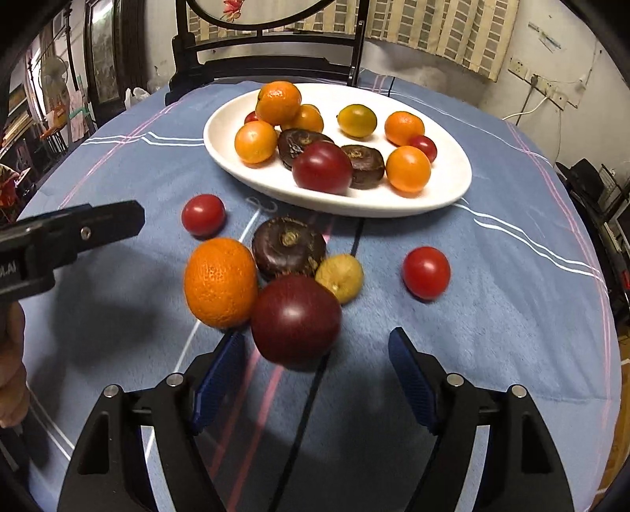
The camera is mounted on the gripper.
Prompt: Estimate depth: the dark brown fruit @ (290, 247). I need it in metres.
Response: roughly 0.13 metres

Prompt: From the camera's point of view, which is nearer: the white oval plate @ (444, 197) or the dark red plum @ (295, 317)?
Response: the dark red plum

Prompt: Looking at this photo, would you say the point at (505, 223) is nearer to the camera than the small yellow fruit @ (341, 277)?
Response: nope

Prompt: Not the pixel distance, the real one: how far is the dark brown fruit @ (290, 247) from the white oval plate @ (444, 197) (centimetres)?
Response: roughly 11 centimetres

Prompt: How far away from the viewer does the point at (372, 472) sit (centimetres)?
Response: roughly 9 centimetres

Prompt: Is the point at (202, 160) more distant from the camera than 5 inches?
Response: yep

